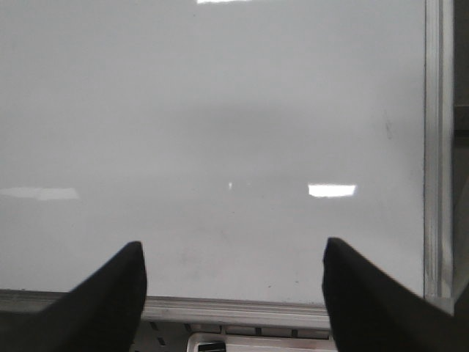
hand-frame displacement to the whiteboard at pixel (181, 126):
Left by 4 centimetres; up by 0 centimetres; forward by 19 centimetres.
